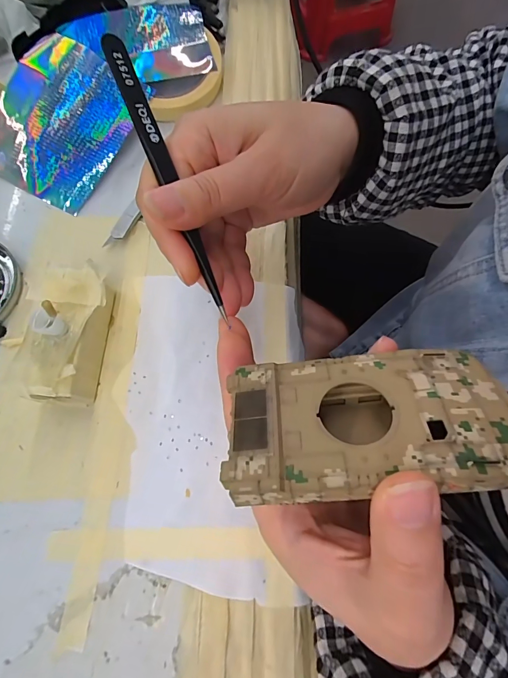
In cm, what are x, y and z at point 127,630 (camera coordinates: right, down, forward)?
(-6.6, 15.2, 20.1)

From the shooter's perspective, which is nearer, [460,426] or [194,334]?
[460,426]

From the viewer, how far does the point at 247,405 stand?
5.32 inches

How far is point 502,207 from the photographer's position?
0.197m

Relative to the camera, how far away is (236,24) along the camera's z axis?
0.317 metres

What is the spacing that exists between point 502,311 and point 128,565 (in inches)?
9.78

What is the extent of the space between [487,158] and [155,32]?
29.5cm

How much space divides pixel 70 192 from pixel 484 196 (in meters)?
0.307

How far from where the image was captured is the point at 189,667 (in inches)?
7.68

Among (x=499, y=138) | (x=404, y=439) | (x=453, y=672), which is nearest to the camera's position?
(x=404, y=439)

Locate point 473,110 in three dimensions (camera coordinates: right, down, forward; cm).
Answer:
(15.0, -15.6, 23.0)

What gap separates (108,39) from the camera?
140 mm

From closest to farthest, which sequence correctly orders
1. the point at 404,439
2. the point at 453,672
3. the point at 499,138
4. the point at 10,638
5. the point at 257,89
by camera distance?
the point at 404,439 → the point at 453,672 → the point at 10,638 → the point at 499,138 → the point at 257,89

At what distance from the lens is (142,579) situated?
20.6 centimetres

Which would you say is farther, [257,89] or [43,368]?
[257,89]

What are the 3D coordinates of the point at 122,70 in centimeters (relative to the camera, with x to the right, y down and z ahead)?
(-5.6, -11.5, 14.4)

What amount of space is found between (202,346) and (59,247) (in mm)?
135

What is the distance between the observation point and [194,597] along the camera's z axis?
203mm

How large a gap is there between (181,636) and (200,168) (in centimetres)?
23.7

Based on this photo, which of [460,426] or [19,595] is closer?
[460,426]

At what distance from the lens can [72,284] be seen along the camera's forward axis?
21.7 centimetres

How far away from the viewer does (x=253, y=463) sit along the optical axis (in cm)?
12.0

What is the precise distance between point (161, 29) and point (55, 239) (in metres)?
0.207
